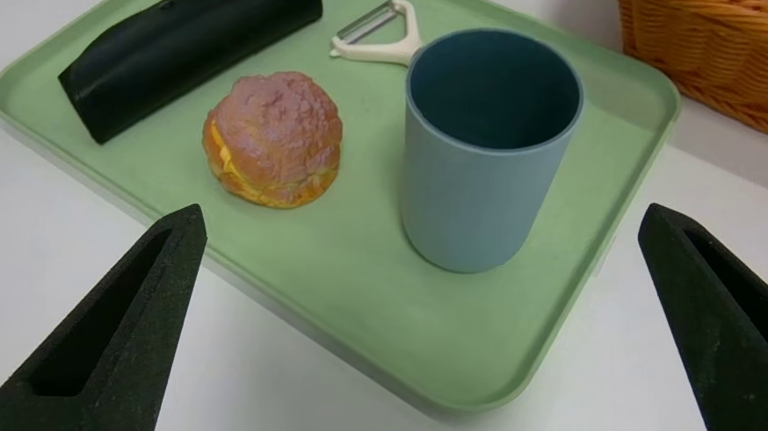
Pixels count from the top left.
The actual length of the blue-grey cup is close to 11.4cm.
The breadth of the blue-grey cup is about 6.5cm.
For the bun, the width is 7.5cm.
